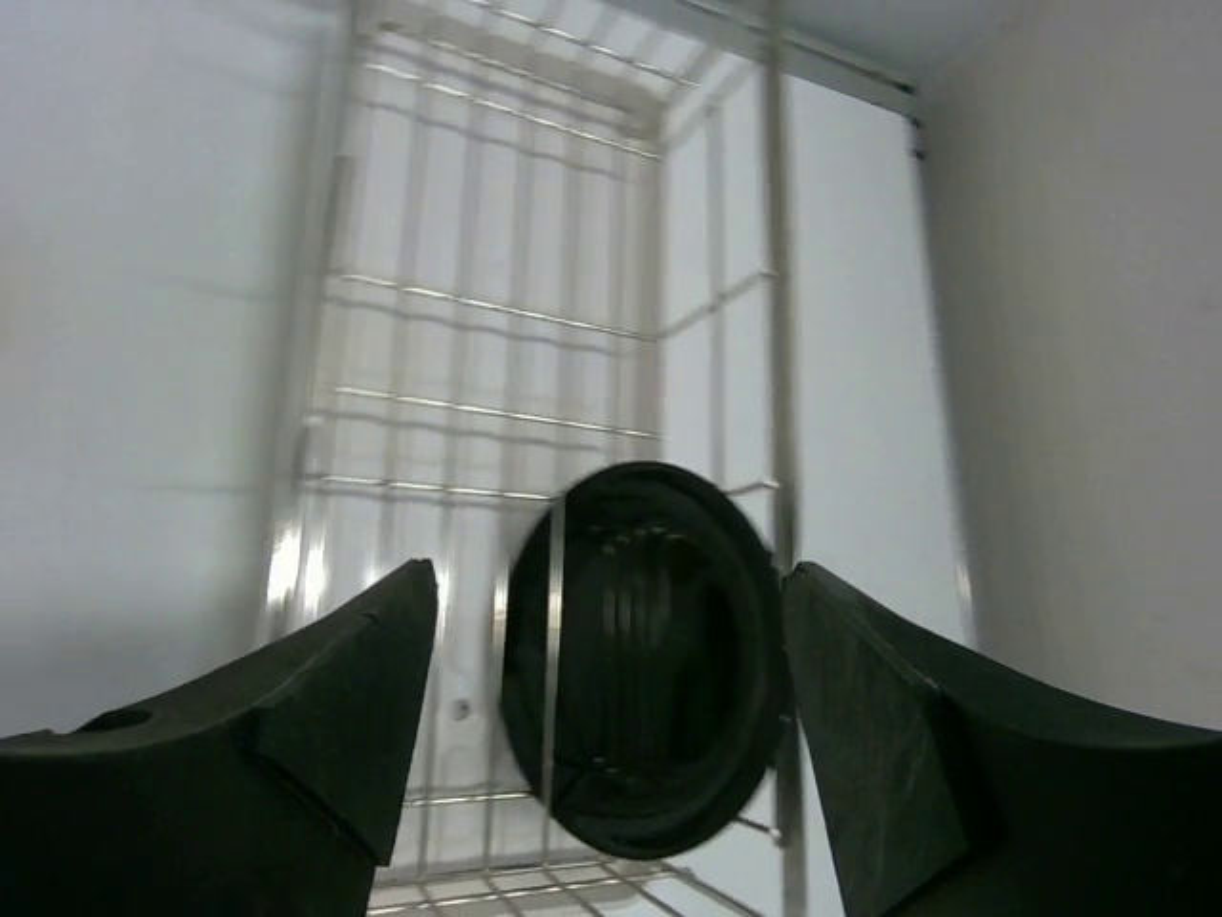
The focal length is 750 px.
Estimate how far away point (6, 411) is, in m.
0.295
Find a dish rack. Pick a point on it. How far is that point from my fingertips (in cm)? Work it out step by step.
Where the fingertips would meet: pixel (610, 577), depth ≈ 14.9 cm
Dish rack: pixel (548, 297), depth ≈ 40.7 cm
Forward = object depth - fingertip depth = 40.7 - 14.9 = 25.8 cm
Right of the fingertips ≈ -3.8 cm
Down from the fingertips ≈ -11.4 cm
Distance = √(forward² + right² + down²) = √(25.8² + (-3.8)² + (-11.4)²) = 28.5 cm
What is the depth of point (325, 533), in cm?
32.9
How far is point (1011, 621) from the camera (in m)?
0.554
